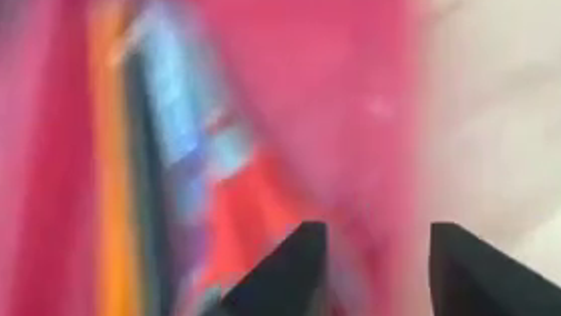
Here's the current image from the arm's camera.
What depth does the camera see pixel x=370, y=290 at?
(1) 15.7 cm (2) 10.8 cm (3) 22.8 cm
3

does the camera sit more than 30 cm from pixel x=555, y=206
(1) Yes (2) No
2

Tell me the distance from the camera to pixel x=266, y=21.
(1) 26.4 cm (2) 12.9 cm
1

Along the viewing direction, how far away is pixel x=521, y=131?
(1) 22.9 cm (2) 39.3 cm
1

From where this photo was taken, how far away is pixel x=360, y=314?
(1) 22.4 cm (2) 31.3 cm (3) 16.0 cm (4) 43.8 cm
1

distance camera pixel x=143, y=222
(1) 125.9 cm (2) 25.0 cm (3) 73.5 cm (4) 42.9 cm
2

How far apart are pixel x=521, y=131 and pixel x=266, y=21 in real space, point to point?
(1) 10.9 cm (2) 18.5 cm
1

